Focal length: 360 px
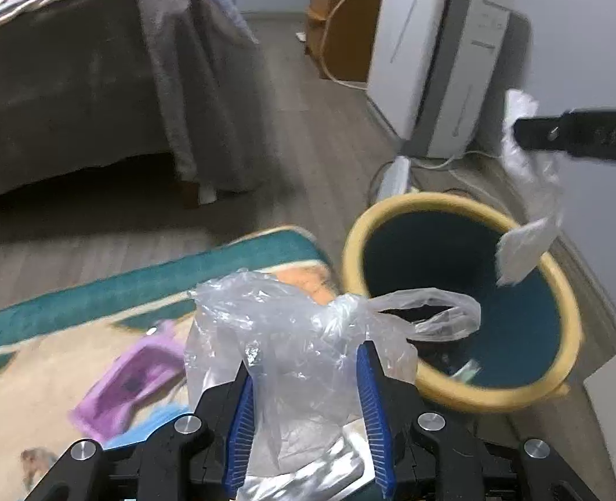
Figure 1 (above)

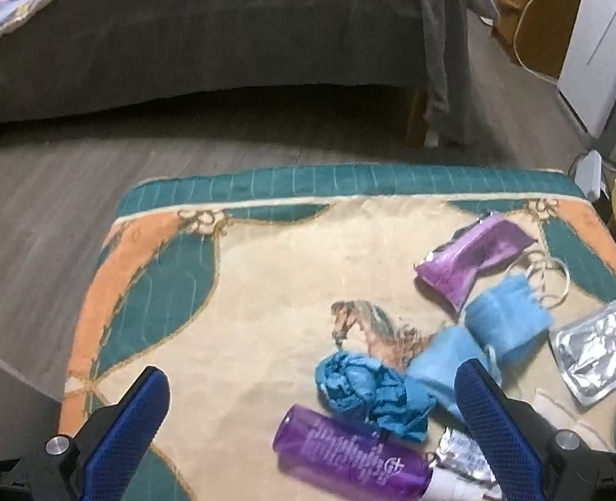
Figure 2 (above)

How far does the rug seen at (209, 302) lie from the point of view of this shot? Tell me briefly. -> The depth of the rug seen at (209, 302) is 0.262 metres.
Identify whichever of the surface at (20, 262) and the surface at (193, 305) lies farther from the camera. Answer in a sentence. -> Comparing the surface at (20, 262) with the surface at (193, 305), the object at greater depth is the surface at (20, 262).
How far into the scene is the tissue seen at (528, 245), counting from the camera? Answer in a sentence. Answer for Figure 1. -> Relative to the camera, the tissue seen at (528, 245) sits at a depth of 0.173 metres.
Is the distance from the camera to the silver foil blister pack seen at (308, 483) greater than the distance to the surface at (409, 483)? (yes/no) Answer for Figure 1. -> yes
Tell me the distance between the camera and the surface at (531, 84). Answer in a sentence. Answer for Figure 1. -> The picture puts the surface at (531, 84) at a depth of 0.751 metres.
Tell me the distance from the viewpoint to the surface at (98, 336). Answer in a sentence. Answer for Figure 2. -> Looking through the camera, the surface at (98, 336) is about 0.239 metres away.
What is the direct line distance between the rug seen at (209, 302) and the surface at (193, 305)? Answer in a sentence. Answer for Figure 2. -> The rug seen at (209, 302) and the surface at (193, 305) sit about 0.012 metres from each other.
